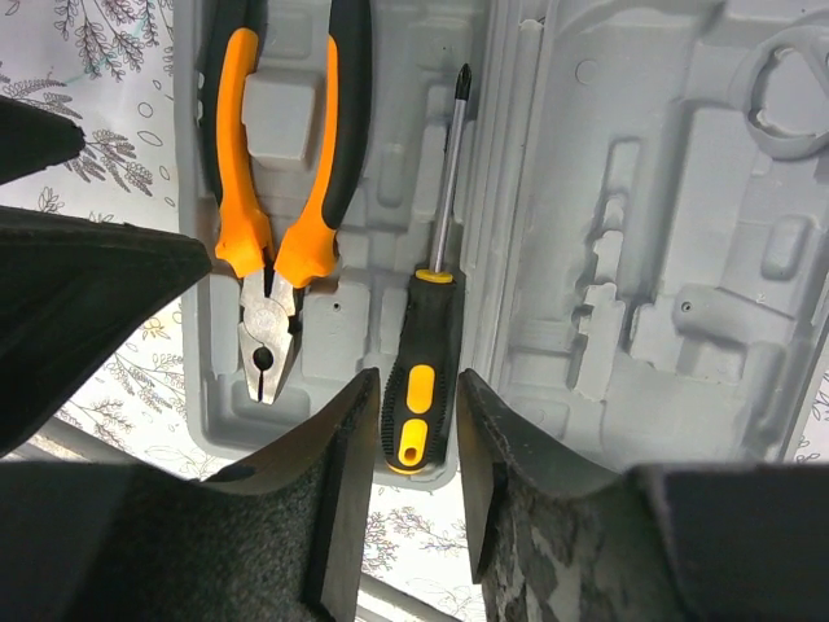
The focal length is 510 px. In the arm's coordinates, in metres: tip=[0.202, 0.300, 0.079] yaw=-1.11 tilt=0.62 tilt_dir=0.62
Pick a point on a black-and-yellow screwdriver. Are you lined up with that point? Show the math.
Black-and-yellow screwdriver: at (416, 401)
Where the gripper would land if it went straight down: (433, 331)
Offset right in the image ≈ -0.006 m
Offset up in the image ≈ -0.027 m
Image right, in the arm's axes = (cos(yaw), sin(yaw)) = (cos(-1.11), sin(-1.11)) = (0.445, -0.896)
Image up, in the arm's axes = (-sin(yaw), cos(yaw)) = (0.896, 0.445)
Move = offset right × image right + offset up × image up = -0.006 × (0.445, -0.896) + (-0.027) × (0.896, 0.445) = (-0.027, -0.007) m
Target = tip + move = (0.202, 0.300) + (-0.027, -0.007) = (0.175, 0.293) m
Length of the move = √((-0.027)² + (-0.007)²) = 0.028 m
Lined up (within 0.02 m)? 0.028 ≥ 0.02, so no
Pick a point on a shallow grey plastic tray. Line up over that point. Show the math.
Shallow grey plastic tray: at (643, 206)
Where the gripper would land if it went straight down: (433, 331)
Offset right in the image ≈ 0.080 m
Offset up in the image ≈ 0.046 m
Image right, in the arm's axes = (cos(yaw), sin(yaw)) = (cos(-1.11), sin(-1.11)) = (0.445, -0.896)
Image up, in the arm's axes = (-sin(yaw), cos(yaw)) = (0.896, 0.445)
Move = offset right × image right + offset up × image up = 0.080 × (0.445, -0.896) + 0.046 × (0.896, 0.445) = (0.077, -0.051) m
Target = tip + move = (0.202, 0.300) + (0.077, -0.051) = (0.279, 0.249) m
Length of the move = √(0.077² + (-0.051)²) = 0.092 m
Lined up before the move (within 0.02 m)? 0.092 ≥ 0.02, so no
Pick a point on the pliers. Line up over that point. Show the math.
Pliers: at (275, 277)
Where the gripper would land if it went straight down: (433, 331)
Offset right in the image ≈ -0.064 m
Offset up in the image ≈ 0.019 m
Image right, in the arm's axes = (cos(yaw), sin(yaw)) = (cos(-1.11), sin(-1.11)) = (0.445, -0.896)
Image up, in the arm's axes = (-sin(yaw), cos(yaw)) = (0.896, 0.445)
Move = offset right × image right + offset up × image up = -0.064 × (0.445, -0.896) + 0.019 × (0.896, 0.445) = (-0.011, 0.066) m
Target = tip + move = (0.202, 0.300) + (-0.011, 0.066) = (0.191, 0.366) m
Length of the move = √((-0.011)² + 0.066²) = 0.067 m
Lined up before the move (within 0.02 m)? 0.067 ≥ 0.02, so no
